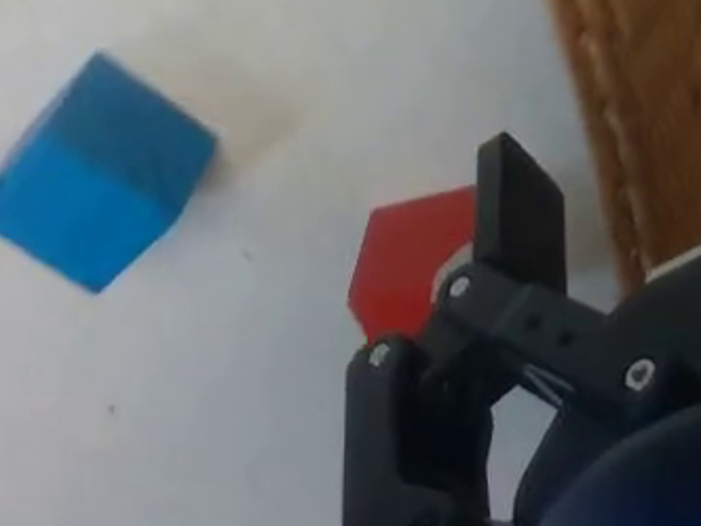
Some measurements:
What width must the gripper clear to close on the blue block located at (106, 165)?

0.050 metres.

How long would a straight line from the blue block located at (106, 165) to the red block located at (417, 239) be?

0.103 metres.

